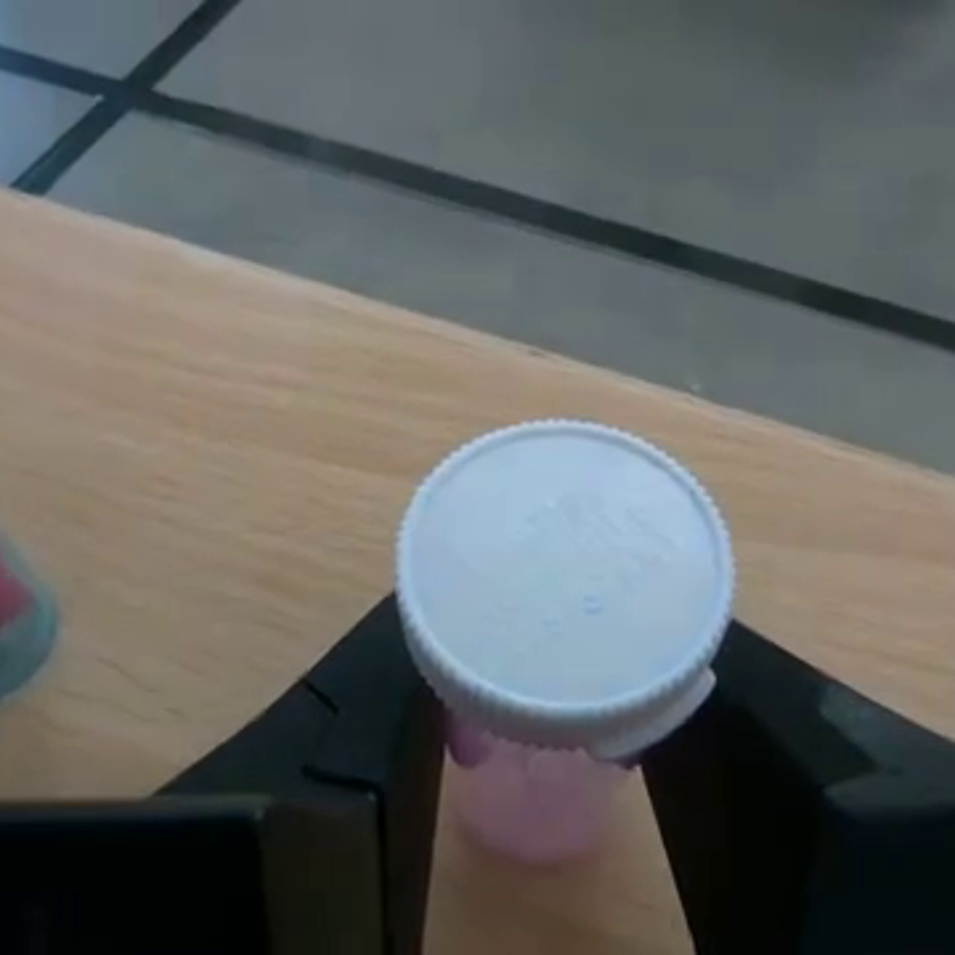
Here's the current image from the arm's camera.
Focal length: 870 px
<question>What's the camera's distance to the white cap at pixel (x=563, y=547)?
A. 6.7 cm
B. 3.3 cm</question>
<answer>A.</answer>
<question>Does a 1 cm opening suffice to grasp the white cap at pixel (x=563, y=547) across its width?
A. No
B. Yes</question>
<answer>A.</answer>
